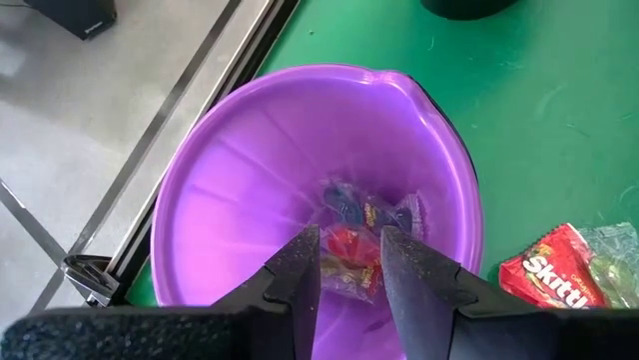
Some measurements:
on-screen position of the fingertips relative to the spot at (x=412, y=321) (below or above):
Above
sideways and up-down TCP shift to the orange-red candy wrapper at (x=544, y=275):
Right by 5.5 inches, down by 3.1 inches
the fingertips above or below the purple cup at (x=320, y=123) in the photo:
Below
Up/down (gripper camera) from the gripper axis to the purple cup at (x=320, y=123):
Up
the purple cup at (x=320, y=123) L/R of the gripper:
Left
